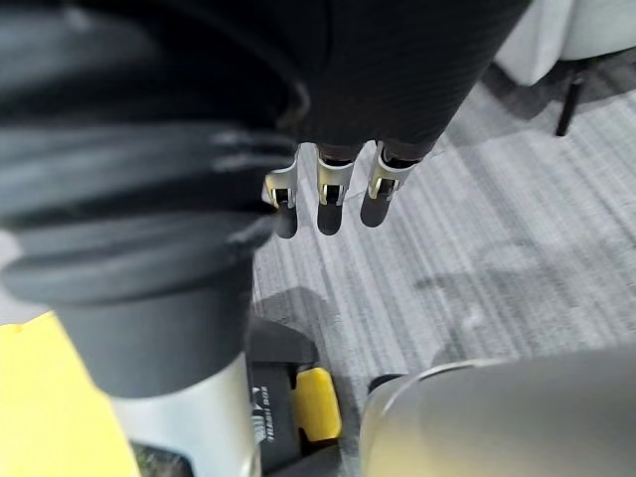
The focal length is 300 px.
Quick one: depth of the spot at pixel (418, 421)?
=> 11.6 cm.
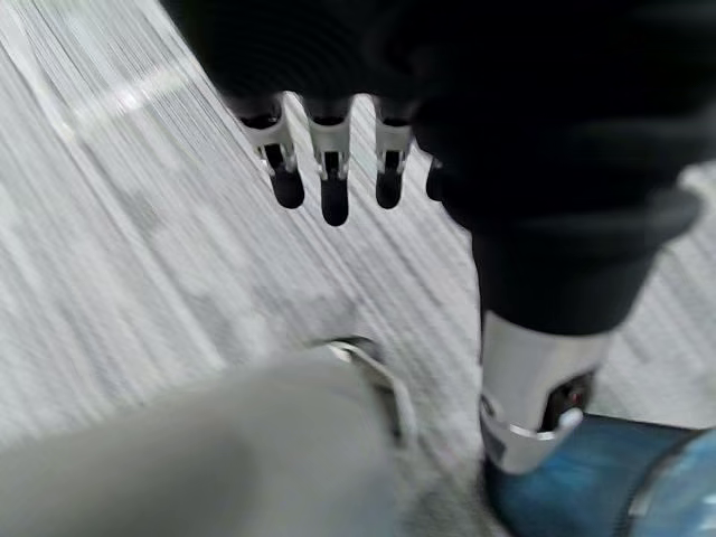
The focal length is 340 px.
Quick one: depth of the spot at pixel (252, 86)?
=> 7.5 cm.
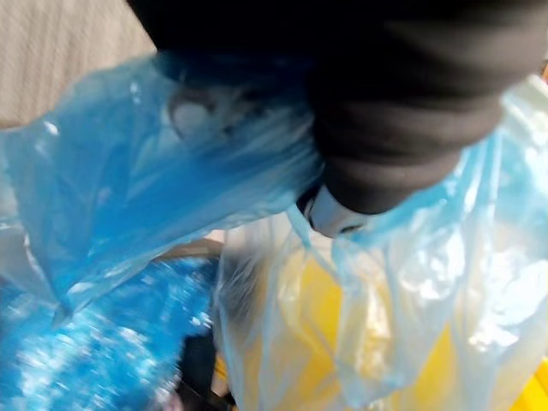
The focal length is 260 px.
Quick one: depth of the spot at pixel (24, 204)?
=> 10.4 cm.
